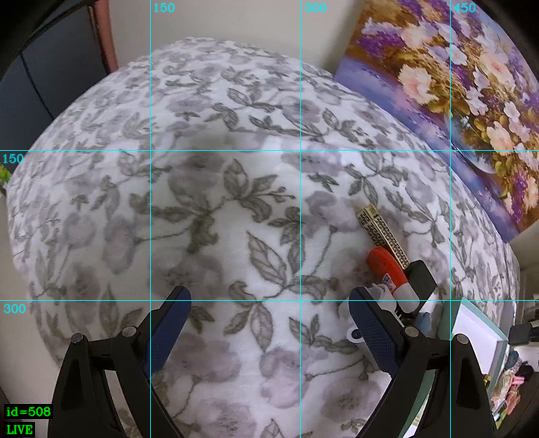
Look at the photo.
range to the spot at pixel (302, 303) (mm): 181
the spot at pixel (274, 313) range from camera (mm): 175
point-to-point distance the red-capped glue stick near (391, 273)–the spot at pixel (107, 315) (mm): 281
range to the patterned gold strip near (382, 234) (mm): 194
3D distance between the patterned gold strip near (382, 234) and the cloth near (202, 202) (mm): 190
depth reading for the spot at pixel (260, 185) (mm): 218
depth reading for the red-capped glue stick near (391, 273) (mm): 167
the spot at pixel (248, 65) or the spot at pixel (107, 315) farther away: spot at pixel (248, 65)
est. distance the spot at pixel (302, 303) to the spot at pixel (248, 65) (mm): 437
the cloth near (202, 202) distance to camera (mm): 203
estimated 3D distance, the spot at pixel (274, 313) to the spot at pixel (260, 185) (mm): 131
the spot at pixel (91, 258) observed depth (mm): 164
